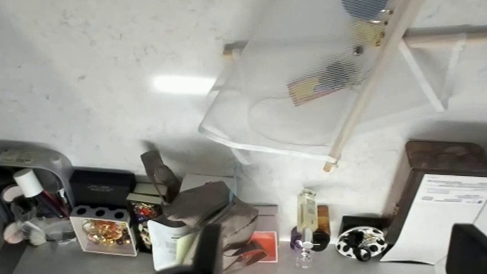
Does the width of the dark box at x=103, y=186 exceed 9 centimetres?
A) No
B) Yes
A) No

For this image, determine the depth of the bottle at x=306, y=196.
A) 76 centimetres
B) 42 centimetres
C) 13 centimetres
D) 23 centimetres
A) 76 centimetres

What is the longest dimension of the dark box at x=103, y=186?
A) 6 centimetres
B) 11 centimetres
B) 11 centimetres

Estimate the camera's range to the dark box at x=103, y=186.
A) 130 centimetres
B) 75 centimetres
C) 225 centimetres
B) 75 centimetres

